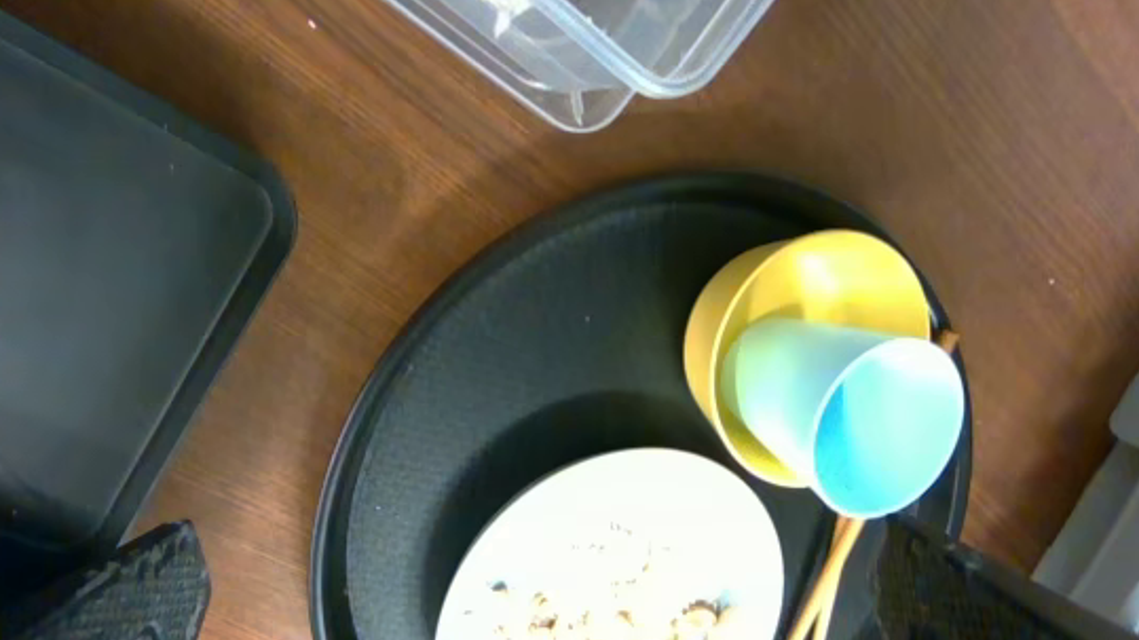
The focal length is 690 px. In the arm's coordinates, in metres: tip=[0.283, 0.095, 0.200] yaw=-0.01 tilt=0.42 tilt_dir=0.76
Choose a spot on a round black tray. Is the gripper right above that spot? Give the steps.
Round black tray: at (527, 381)
Going straight down, the gripper lands at: (390, 310)
Gap right in the picture ≈ 0.060 m
Gap up in the picture ≈ -0.035 m
Picture right, in the arm's axes = (cos(yaw), sin(yaw)) = (cos(-0.01), sin(-0.01)) = (1.000, -0.010)
Picture up, in the arm's axes = (-sin(yaw), cos(yaw)) = (0.010, 1.000)
Move = gap right · picture right + gap up · picture up = 0.060 · (1.000, -0.010) + (-0.035) · (0.010, 1.000) = (0.060, -0.036) m
New position = tip + move = (0.283, 0.095) + (0.060, -0.036) = (0.343, 0.059) m
Distance to move = √(0.060² + (-0.036)²) = 0.070 m
Lined up (within 0.02 m)? 0.070 ≥ 0.02, so no
